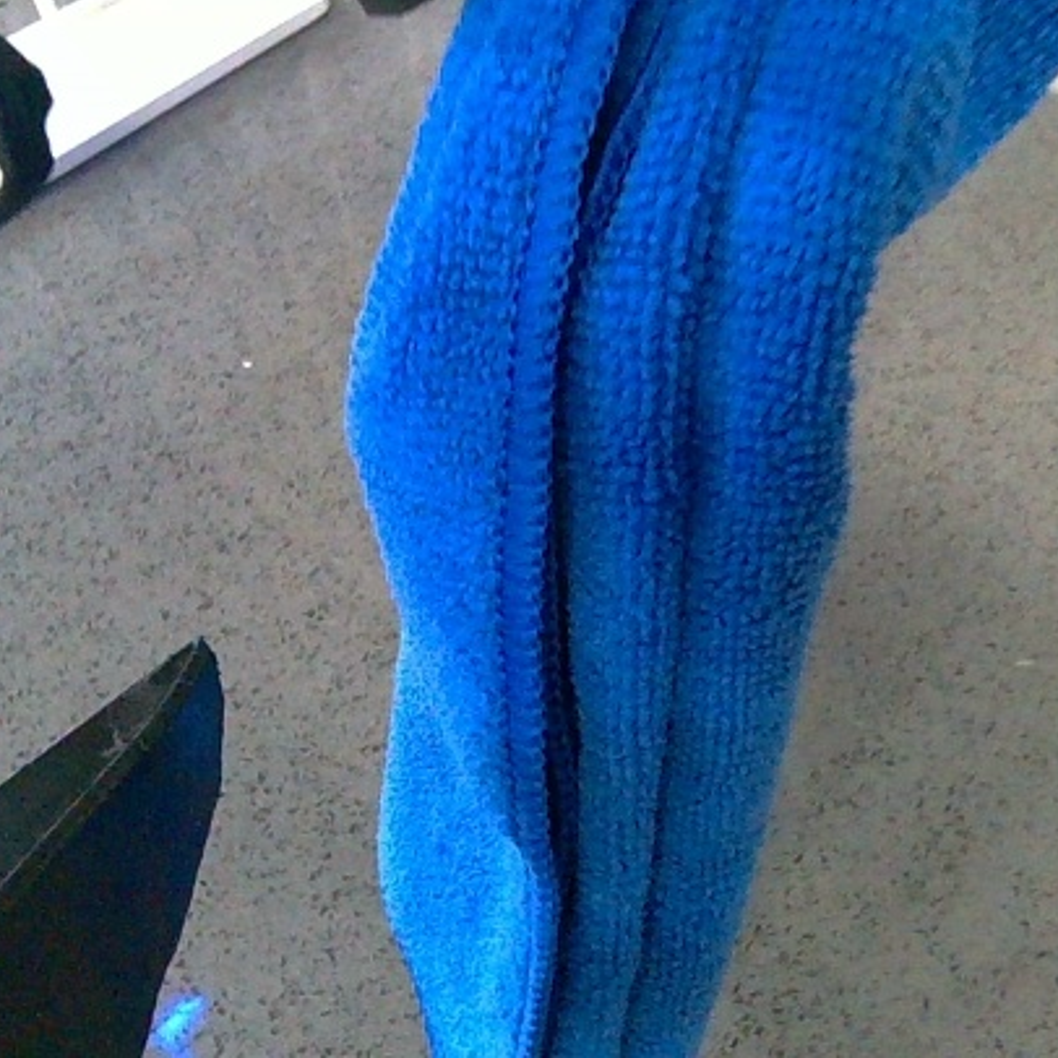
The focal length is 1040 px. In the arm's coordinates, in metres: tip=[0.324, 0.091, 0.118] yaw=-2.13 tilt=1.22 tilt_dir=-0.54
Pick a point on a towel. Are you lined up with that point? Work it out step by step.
Towel: at (751, 27)
Where the gripper would land if it went straight down: (629, 678)
Gap right in the picture ≈ 0.010 m
Gap up in the picture ≈ 0.033 m
Picture right, in the arm's axes = (cos(yaw), sin(yaw)) = (cos(-2.13), sin(-2.13)) = (-0.531, -0.848)
Picture up, in the arm's axes = (-sin(yaw), cos(yaw)) = (0.848, -0.531)
Move = gap right · picture right + gap up · picture up = 0.010 · (-0.531, -0.848) + 0.033 · (0.848, -0.531) = (0.023, -0.026) m
Target = tip + move = (0.324, 0.091) + (0.023, -0.026) = (0.347, 0.065) m
Distance to move = √(0.023² + (-0.026)²) = 0.035 m
Lined up (within 0.02 m)? 0.035 ≥ 0.02, so no
